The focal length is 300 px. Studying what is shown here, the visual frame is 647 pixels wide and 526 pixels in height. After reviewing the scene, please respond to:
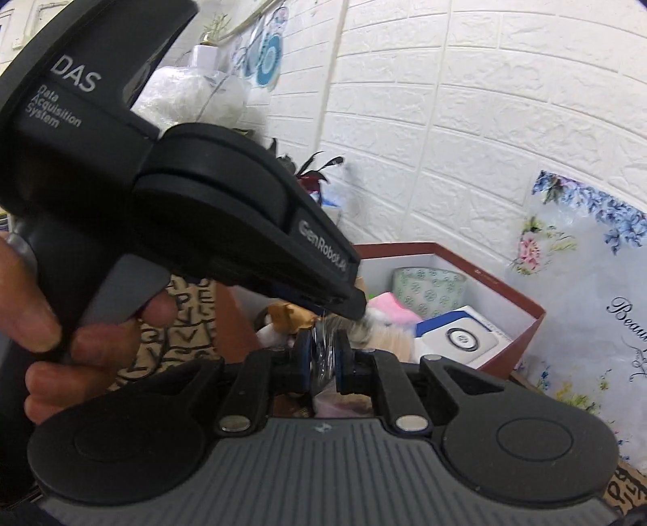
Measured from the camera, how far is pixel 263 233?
0.239 ft

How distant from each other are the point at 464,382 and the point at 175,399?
7.8 cm

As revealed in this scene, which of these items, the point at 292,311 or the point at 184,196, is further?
the point at 292,311

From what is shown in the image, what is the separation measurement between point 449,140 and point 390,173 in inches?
5.56

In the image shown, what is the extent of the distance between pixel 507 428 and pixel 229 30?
1.84 metres

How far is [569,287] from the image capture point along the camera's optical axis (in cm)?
27.6

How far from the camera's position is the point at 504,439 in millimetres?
45

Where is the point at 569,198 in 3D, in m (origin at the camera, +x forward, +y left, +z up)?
(0.261, -0.287, 0.075)

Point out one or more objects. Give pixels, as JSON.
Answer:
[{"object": "blurred chain", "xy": [322, 344]}]

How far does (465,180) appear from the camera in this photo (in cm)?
41.1

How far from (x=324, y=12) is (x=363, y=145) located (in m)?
0.49

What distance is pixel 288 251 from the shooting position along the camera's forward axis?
0.263ft

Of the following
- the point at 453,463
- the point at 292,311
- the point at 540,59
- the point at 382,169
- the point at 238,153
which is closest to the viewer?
the point at 453,463

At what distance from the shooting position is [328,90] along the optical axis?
0.67m

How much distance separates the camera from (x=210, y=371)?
3.03 inches

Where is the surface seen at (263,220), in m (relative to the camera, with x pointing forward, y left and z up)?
(0.072, 0.015, 0.010)

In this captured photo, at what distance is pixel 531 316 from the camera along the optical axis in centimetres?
27.1

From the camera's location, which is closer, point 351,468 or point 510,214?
point 351,468
